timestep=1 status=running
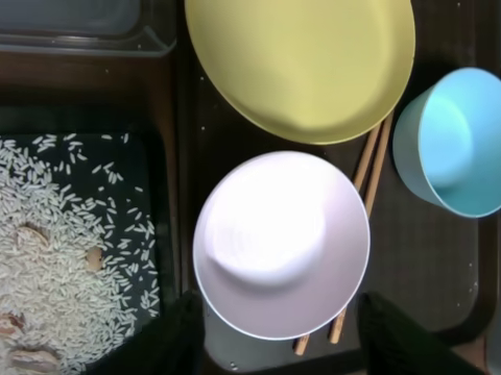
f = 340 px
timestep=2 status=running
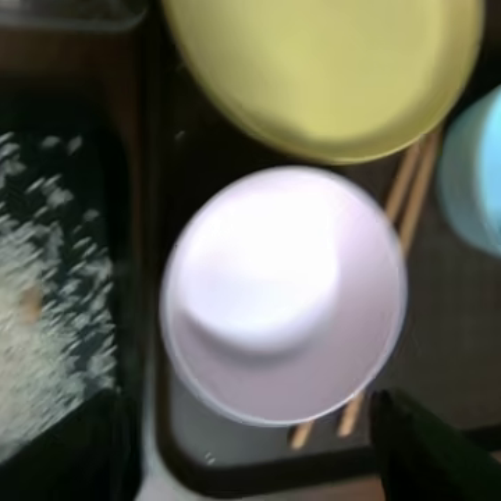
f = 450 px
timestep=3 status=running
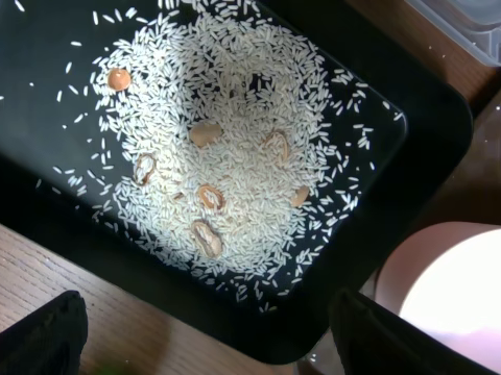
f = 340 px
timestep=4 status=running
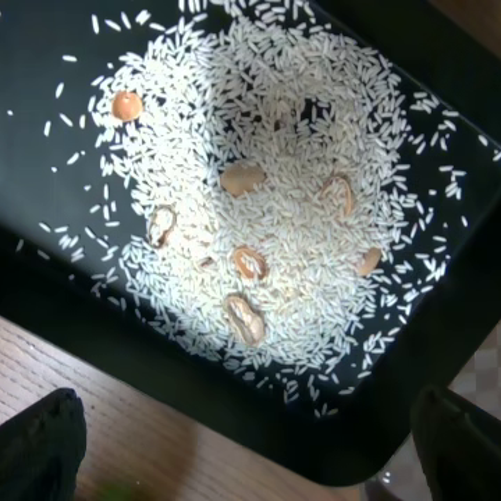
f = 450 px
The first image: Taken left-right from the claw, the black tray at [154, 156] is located 8.2 centimeters to the left.
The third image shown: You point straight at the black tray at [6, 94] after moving 11.6 centimeters to the left and 3.5 centimeters up.
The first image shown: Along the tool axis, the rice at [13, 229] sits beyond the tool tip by 9.6 centimeters.
